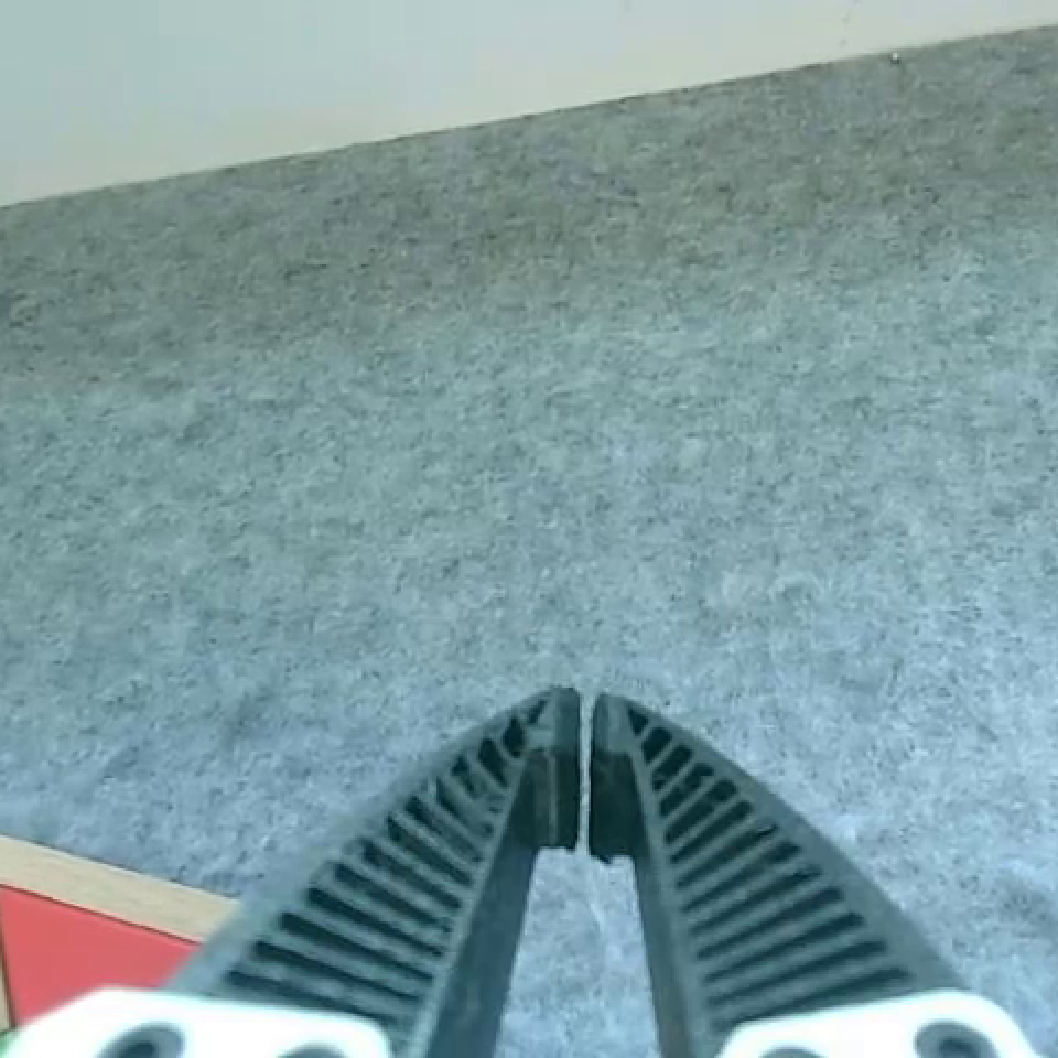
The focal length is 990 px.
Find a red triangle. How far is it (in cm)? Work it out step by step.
Location: (60, 948)
Endpoints: (0, 956), (157, 932)
Apparent span = √((157 − 0)² + (956 − 932)²) = 159 px
Actual span ≈ 3.4 cm
Depth = focal length × actual span / apparent span = 990 × 3.4 / 159 = 21.2 cm
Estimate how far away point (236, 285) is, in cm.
33.7
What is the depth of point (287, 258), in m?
0.342
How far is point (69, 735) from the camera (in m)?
0.246
